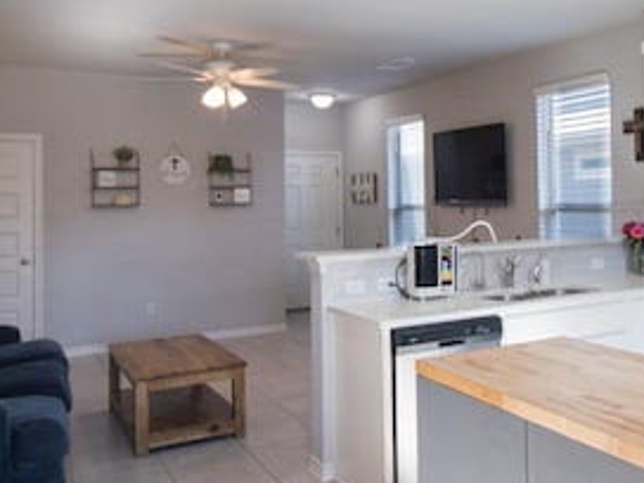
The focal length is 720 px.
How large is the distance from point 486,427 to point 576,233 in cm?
389

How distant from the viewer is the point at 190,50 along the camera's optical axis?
5690 mm

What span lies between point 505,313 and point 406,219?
15.8ft

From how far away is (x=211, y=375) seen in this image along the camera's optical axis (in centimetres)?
461

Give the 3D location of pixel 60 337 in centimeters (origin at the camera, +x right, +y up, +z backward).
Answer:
(-228, -84, -745)

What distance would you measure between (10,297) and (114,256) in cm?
88

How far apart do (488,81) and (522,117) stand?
23.9 inches

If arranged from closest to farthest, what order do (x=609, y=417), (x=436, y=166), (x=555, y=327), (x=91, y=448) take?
(x=609, y=417) → (x=555, y=327) → (x=91, y=448) → (x=436, y=166)

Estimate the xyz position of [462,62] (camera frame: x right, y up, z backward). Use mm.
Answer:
(1282, 1629, -6385)

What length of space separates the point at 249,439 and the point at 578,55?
3.57m

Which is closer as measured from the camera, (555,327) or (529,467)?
(529,467)

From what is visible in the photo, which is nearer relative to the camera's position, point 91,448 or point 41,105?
point 91,448

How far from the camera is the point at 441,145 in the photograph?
22.8ft

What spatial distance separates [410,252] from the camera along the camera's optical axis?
12.3 ft

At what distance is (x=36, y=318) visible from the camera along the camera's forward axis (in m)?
7.36

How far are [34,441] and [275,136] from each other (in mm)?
4830

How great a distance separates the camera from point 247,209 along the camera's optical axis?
313 inches

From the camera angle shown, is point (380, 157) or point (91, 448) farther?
point (380, 157)

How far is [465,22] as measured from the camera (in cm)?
488

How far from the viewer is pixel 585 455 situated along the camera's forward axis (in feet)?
5.07

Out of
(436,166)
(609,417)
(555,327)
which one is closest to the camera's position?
(609,417)

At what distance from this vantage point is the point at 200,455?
448 centimetres

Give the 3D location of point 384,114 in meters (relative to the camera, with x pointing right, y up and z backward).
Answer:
(0.75, 1.47, -8.36)
